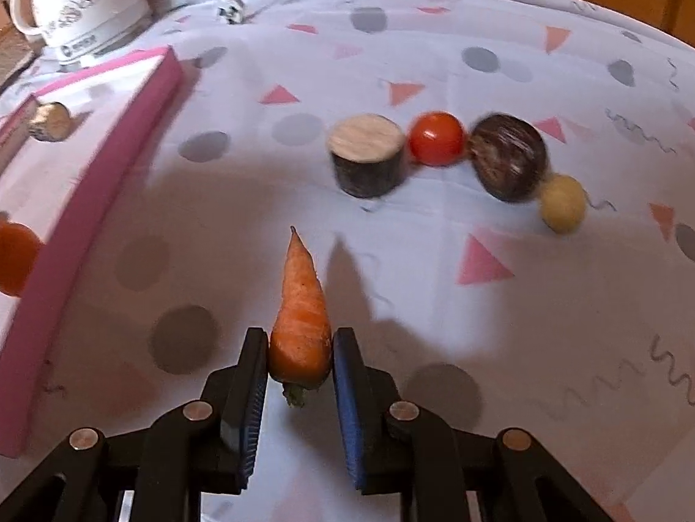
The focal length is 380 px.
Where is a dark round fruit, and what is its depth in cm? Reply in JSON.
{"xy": [508, 166], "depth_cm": 15.1}
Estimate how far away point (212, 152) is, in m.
0.21
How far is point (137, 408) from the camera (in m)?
0.13
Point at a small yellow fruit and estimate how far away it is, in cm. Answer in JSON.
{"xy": [563, 203], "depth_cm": 14.2}
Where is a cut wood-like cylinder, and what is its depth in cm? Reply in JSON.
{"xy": [367, 155], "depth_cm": 16.3}
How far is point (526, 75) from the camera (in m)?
0.23
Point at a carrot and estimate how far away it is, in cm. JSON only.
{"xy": [303, 313], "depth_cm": 11.9}
